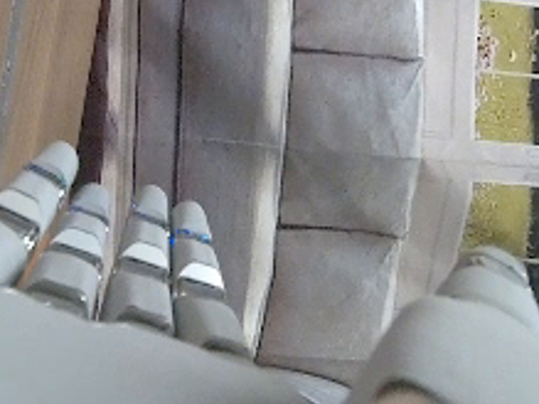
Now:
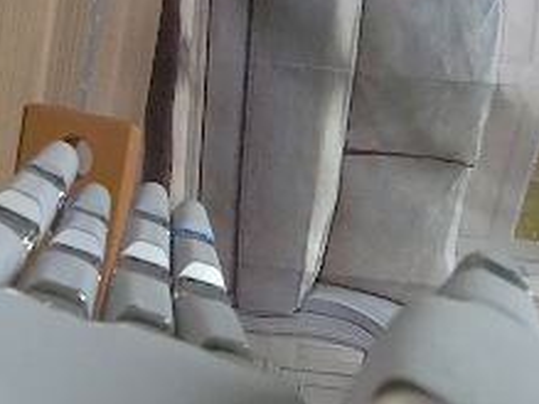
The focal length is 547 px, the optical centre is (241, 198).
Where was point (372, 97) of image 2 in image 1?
[304, 172]
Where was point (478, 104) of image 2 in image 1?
[405, 178]
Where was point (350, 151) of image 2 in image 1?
[284, 226]
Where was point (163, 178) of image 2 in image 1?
hidden
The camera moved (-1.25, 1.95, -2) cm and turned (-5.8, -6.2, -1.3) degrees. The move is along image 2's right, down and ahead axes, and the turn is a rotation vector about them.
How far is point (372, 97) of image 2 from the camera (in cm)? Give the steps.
Match in image 1: (304, 172)
Lens distortion: small, but non-square pixels can throw off triangulation
Depth ≈ 62.9 cm
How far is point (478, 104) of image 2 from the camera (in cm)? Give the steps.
Match in image 1: (405, 178)
Lens distortion: small, but non-square pixels can throw off triangulation
Depth ≈ 60.5 cm
